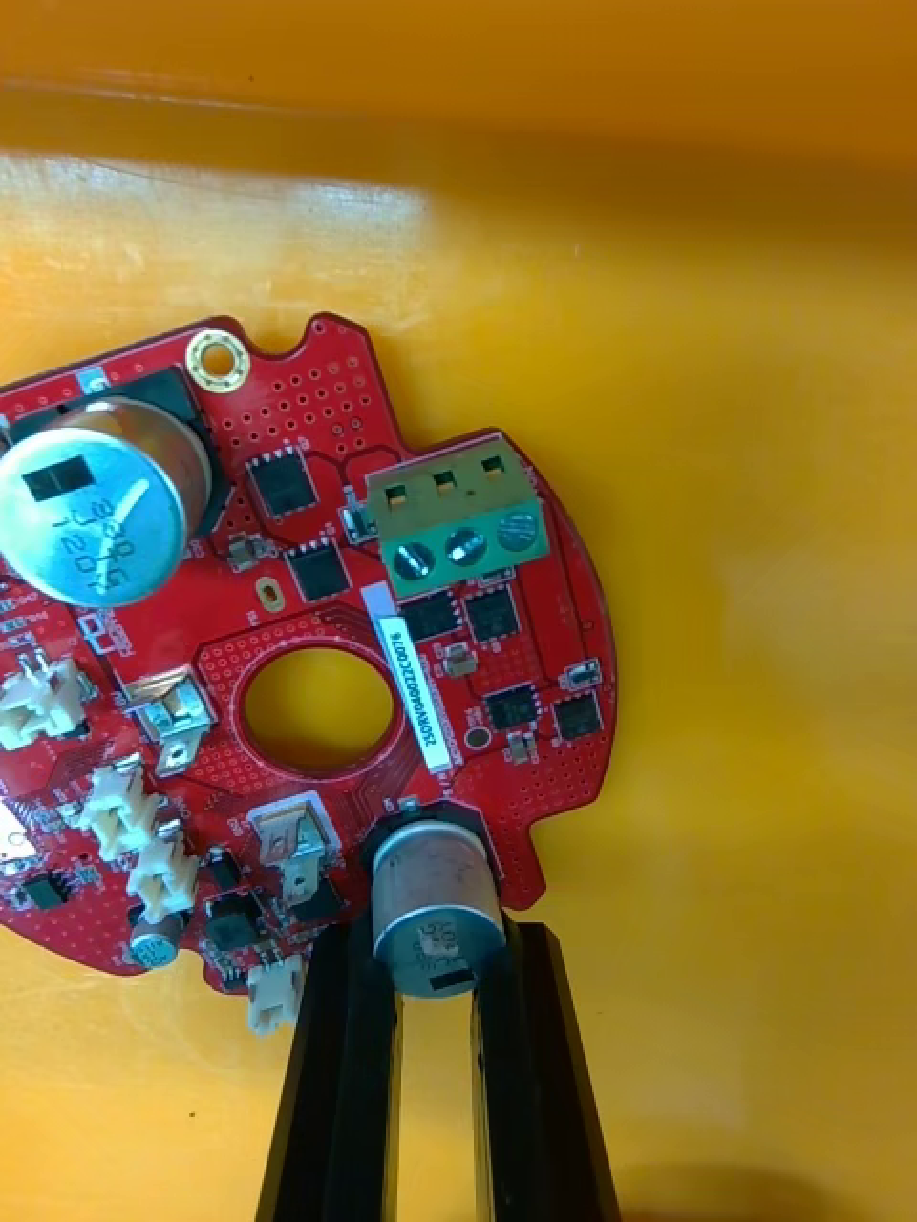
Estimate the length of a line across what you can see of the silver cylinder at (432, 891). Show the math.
Real size ≈ 2.2 cm
Edges: (423, 812), (446, 996)
Size in the image = √((446 − 423)² + (996 − 812)²) = 185 px
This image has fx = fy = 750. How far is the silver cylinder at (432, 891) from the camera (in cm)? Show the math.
Depth = focal length × real size / size in the image = 750 × 2.2 / 185 = 8.9 cm
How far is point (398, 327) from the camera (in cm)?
8.2
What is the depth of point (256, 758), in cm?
9.4
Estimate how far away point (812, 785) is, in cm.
10.4
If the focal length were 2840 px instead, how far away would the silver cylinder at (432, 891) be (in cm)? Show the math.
Depth = focal length × real size / size in the image = 2840 × 2.2 / 185 = 33.8 cm
